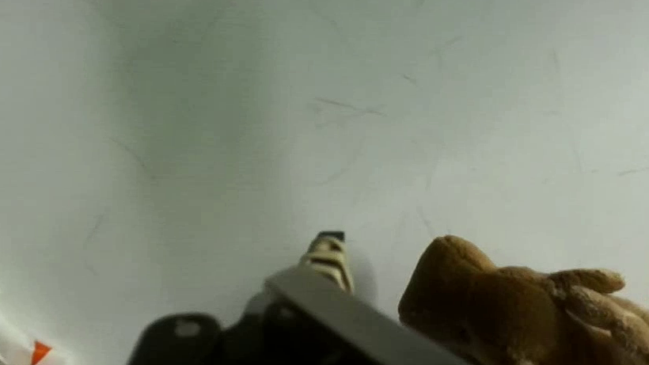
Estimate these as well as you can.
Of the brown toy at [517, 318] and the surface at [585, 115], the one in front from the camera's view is the brown toy at [517, 318].
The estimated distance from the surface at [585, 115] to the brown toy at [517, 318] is 12.5 cm.
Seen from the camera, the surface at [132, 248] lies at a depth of 32.7 cm.
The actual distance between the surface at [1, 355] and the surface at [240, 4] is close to 21.7 cm.
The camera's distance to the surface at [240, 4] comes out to 30.4 cm.
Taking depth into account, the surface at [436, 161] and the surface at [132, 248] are 17.0 cm apart.
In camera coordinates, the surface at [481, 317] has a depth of 24.0 cm.
